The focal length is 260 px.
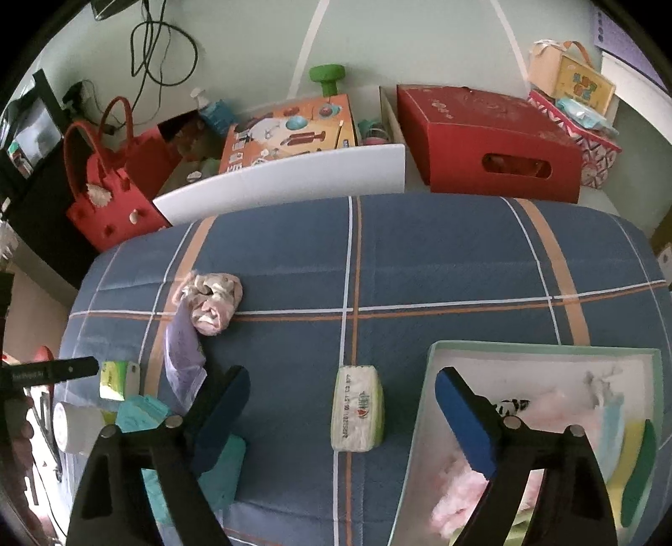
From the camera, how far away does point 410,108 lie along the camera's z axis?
35.3 centimetres

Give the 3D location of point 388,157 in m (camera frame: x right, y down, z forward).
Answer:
(0.060, -0.173, 0.287)

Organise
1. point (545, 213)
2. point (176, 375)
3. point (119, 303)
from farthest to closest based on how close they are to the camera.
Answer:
point (119, 303)
point (545, 213)
point (176, 375)

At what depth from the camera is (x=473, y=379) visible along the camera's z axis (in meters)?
0.170

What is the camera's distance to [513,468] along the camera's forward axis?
0.046 m

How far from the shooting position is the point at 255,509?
0.147m

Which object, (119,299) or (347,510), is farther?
(119,299)

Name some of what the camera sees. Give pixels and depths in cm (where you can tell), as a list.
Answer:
- face mask (609,416)
- leopard scrunchie (510,406): 13.9 cm
- pink fluffy cloth (458,500)
- white board (286,181): 31.5 cm
- red box (492,143): 29.0 cm
- sponge (639,471)

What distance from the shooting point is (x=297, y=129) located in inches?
13.76

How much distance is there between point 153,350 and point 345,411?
0.236 m

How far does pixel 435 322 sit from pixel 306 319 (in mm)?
109

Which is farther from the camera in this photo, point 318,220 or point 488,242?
point 318,220

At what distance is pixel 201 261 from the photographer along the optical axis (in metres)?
0.279

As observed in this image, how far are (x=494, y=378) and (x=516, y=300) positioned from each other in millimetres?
79

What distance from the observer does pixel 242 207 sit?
0.347m

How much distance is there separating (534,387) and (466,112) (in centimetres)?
40.6

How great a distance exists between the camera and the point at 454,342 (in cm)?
16.1

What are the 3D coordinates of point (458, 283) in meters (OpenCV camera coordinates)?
(0.106, -0.011, 0.215)
